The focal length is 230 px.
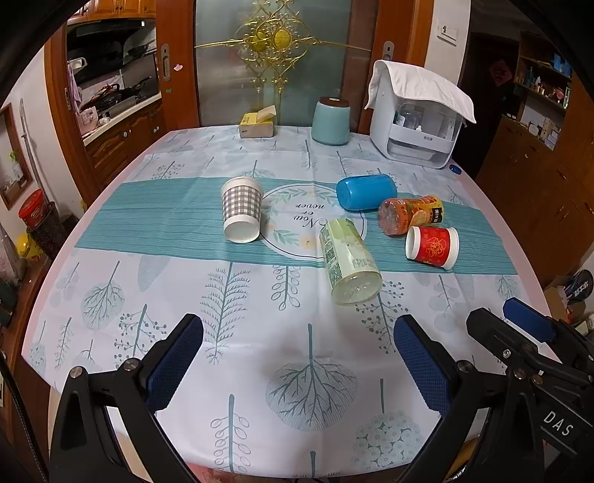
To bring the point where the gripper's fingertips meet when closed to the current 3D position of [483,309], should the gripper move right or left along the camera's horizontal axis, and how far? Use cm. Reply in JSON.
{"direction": "right", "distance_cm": 11.2}

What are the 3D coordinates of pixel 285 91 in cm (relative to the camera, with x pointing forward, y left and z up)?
(65.0, 3.6, 55.4)

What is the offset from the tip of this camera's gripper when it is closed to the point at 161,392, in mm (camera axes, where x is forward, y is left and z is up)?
(-67, 50, -18)

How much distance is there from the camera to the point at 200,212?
38.7cm

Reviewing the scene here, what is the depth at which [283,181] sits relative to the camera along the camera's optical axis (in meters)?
0.462

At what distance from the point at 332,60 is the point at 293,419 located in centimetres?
90.5

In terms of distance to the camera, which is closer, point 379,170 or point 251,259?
point 251,259

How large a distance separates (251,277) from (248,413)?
0.576 feet

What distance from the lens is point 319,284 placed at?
1.005 ft

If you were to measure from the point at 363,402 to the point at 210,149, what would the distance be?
658 mm

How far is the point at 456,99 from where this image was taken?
40.7 cm

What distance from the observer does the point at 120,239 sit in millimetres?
332

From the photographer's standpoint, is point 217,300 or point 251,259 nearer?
point 217,300

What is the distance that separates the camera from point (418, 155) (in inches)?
22.71

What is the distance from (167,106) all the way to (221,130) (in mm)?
278

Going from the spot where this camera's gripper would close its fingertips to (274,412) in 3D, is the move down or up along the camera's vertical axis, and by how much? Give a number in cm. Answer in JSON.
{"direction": "down", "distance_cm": 13.2}

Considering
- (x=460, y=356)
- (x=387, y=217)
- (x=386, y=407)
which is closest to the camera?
(x=386, y=407)

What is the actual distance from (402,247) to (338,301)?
0.167 meters

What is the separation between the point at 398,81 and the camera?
0.396 m

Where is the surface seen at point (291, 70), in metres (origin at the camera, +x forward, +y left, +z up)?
(0.588, 0.012, 0.608)

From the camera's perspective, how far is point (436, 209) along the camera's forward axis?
1.172 ft

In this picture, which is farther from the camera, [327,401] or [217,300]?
[217,300]

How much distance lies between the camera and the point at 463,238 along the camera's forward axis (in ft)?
1.293

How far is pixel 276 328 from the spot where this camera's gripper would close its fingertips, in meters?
0.143

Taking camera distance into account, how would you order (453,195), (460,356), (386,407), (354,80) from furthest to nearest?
(354,80)
(453,195)
(460,356)
(386,407)

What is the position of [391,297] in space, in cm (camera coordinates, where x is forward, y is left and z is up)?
(29.9, -13.6, -6.3)

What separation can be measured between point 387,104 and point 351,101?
24.0 centimetres
